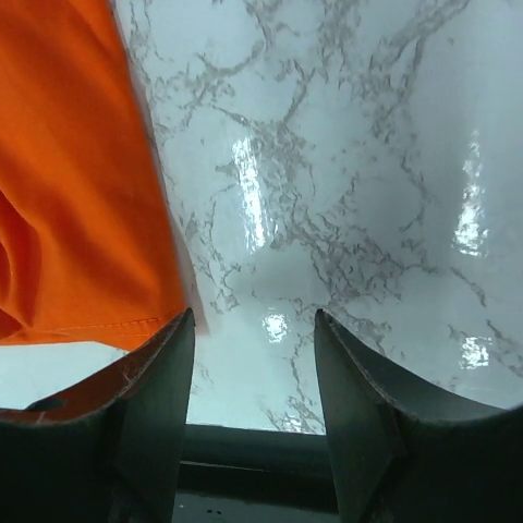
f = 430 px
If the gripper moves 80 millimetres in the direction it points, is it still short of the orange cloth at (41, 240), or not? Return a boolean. False
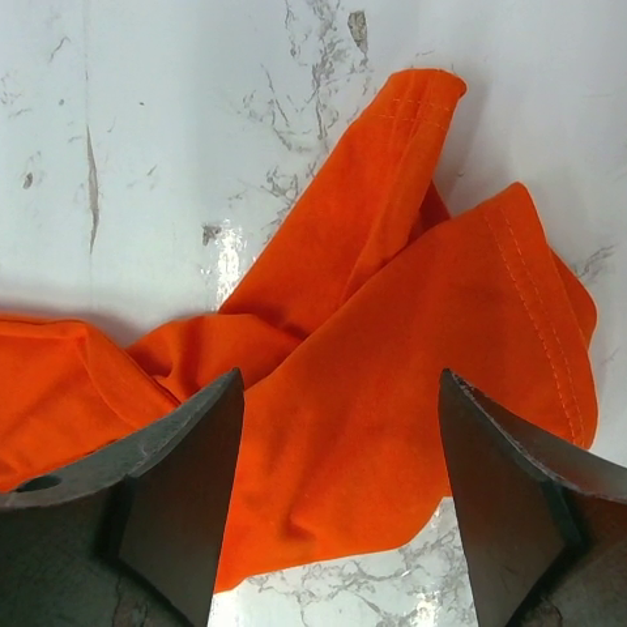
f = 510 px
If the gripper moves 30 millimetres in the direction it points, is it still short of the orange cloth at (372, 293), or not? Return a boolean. True
